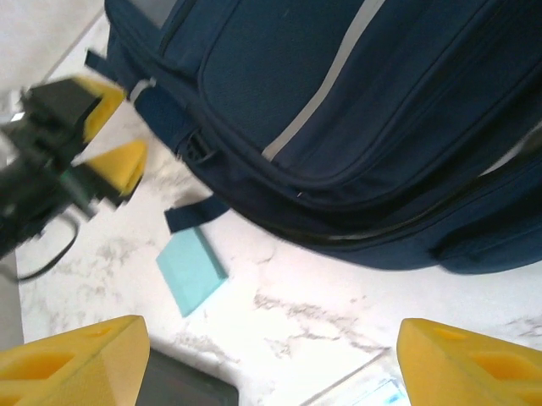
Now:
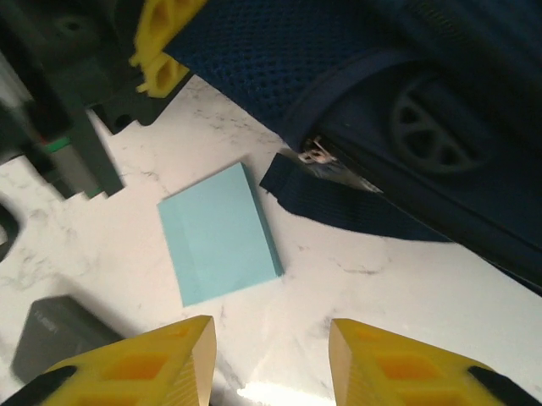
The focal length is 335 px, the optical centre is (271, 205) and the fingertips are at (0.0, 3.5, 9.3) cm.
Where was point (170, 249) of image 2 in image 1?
[168, 284]
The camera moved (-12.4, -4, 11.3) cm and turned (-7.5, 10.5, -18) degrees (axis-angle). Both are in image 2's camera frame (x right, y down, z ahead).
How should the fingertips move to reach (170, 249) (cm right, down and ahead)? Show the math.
Same point in image 1: (168, 284)
Lens distortion: small
Without the rotation = (168, 284) rotated by (7.5, -10.5, 18) degrees = (85, 196)
Shift in x = 85 - 170 = -85 px
Pixels from centre = 85 - 271 = -186 px
Depth = (focal length * move right - pixels from centre * move ahead) / shift = (335 * (-12.4) - (-186) * 11.3) / (-85) = (-4154 - (-2101.8)) / (-85) = -2052.2 / (-85) = 24.1 cm
Right of the camera = (x - centre x) * depth / focal length = (170 - 271) * 24.1 / 335 = -7.3 cm
Down from the camera = (y - centre y) * depth / focal length = (249 - 205) * 24.1 / 335 = 3.2 cm
From the fingertips = (right, down, depth) - fingertips = (-7.3, 3.2, 24.1) - (0.0, 3.5, 9.3) = (-7.3, -0.3, 14.8) cm
Between the fingers? no
